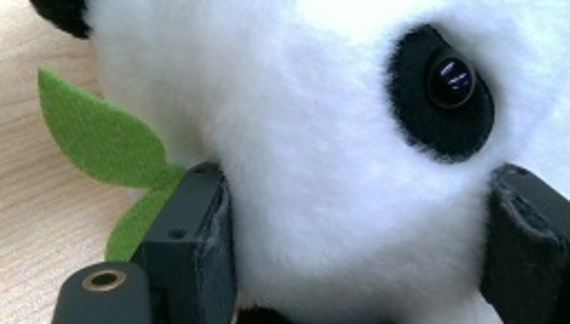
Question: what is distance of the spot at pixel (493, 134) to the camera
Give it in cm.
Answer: 8.1cm.

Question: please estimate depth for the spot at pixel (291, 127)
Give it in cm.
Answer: 7.4cm.

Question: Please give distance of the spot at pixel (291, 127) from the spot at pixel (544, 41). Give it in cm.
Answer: 5.0cm.

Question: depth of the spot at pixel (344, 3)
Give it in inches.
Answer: 3.0in.

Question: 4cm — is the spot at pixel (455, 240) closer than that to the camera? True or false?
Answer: False.

